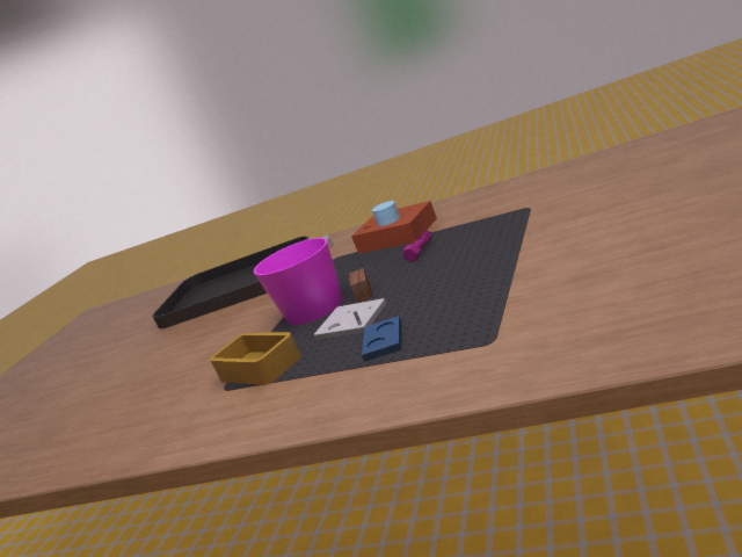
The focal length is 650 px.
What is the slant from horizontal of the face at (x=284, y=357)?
90 degrees
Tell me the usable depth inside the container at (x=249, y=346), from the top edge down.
2.9 centimeters
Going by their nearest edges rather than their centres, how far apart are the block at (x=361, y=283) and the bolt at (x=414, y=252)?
7.4 centimeters
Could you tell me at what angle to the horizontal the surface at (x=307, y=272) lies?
83 degrees
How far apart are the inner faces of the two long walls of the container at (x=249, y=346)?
5.8 centimeters
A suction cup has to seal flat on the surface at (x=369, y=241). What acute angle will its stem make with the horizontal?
0 degrees
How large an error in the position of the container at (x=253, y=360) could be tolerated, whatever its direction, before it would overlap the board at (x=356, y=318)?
3.7 centimeters
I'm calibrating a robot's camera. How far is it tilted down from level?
19 degrees
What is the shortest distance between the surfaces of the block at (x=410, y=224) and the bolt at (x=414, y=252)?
2.5 centimeters
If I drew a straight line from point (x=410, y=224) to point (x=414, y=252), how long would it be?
10.4 centimeters
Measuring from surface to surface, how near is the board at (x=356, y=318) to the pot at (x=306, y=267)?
1.7 centimeters
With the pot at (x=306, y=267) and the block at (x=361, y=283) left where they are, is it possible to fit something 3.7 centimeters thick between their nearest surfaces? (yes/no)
No
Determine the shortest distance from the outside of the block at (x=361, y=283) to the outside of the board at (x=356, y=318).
1.9 centimeters
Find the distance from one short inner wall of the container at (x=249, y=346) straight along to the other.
10.2 centimeters
